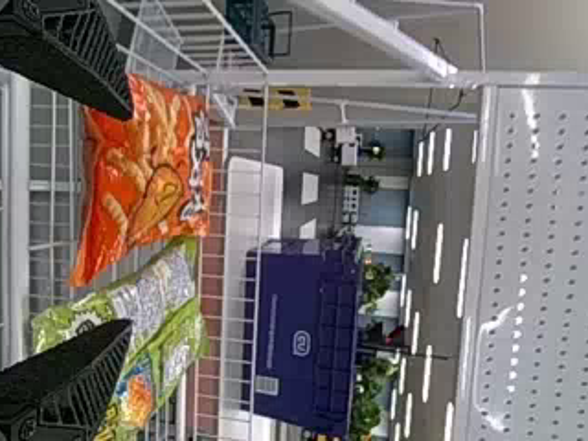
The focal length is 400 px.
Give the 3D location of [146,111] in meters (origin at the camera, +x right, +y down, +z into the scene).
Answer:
(-0.110, -0.081, 0.293)

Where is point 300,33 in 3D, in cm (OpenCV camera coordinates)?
(3.4, -98.2, 208.3)

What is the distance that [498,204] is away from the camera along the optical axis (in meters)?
0.44

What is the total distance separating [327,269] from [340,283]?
53mm

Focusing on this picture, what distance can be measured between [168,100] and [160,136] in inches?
1.53

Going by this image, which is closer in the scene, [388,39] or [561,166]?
[388,39]

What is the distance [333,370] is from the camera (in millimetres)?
1123

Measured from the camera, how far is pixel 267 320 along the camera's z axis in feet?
3.83

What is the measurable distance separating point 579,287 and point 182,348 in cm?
43.3

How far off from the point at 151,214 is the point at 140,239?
0.089ft

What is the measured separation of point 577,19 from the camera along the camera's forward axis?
6.051 ft

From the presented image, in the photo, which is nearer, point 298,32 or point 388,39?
point 388,39

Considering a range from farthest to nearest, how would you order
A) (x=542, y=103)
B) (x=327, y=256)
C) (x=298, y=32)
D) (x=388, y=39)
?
1. (x=298, y=32)
2. (x=327, y=256)
3. (x=542, y=103)
4. (x=388, y=39)

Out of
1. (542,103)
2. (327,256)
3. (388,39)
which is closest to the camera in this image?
(388,39)

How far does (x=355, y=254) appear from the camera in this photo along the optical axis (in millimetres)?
1109

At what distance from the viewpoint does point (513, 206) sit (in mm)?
436

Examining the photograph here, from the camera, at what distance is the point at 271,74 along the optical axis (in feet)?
1.54

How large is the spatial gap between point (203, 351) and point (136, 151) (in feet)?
0.96

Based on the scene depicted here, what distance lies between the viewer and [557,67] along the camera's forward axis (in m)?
1.87

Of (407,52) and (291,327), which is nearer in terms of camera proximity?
(407,52)

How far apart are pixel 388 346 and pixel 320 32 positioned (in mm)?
5819

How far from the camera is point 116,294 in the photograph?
31.7 centimetres

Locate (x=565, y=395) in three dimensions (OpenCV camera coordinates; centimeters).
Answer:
(30.2, 19.6, 44.3)
